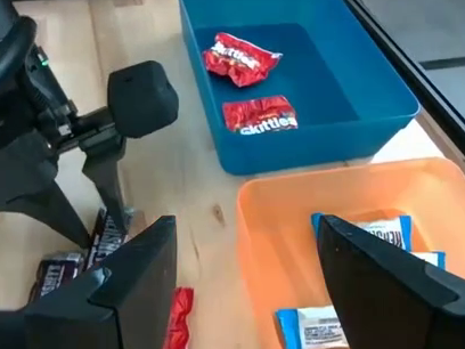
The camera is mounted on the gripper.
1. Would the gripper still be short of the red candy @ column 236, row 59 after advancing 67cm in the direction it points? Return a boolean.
false
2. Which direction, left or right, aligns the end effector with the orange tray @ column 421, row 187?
right
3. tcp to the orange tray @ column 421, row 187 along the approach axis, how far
196mm
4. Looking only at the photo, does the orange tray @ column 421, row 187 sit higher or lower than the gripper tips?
higher
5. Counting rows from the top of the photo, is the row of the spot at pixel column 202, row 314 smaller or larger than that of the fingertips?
larger
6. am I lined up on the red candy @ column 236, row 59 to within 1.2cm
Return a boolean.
false
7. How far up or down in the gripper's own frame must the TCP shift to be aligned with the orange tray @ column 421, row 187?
68mm down
